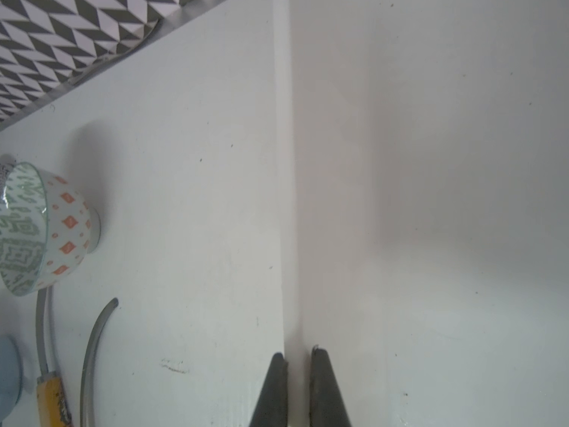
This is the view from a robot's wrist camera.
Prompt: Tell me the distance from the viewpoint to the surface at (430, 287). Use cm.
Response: 13.4cm

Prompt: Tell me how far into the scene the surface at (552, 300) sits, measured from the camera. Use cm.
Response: 11.2cm

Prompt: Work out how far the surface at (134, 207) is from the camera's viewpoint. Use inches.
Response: 9.9in

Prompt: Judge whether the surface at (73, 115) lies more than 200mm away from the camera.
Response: yes

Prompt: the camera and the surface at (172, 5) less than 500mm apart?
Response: yes

